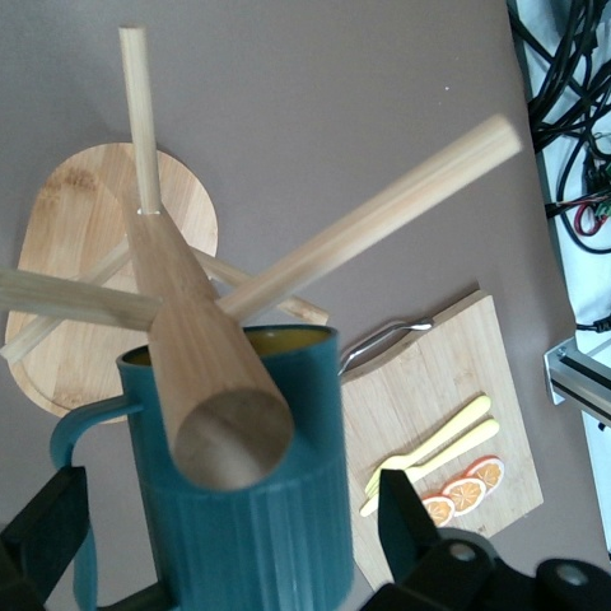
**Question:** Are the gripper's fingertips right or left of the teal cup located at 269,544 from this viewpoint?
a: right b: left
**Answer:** b

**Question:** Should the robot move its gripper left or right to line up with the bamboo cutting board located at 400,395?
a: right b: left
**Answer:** a

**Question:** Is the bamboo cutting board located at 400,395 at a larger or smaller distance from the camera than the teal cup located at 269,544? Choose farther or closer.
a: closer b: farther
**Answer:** b

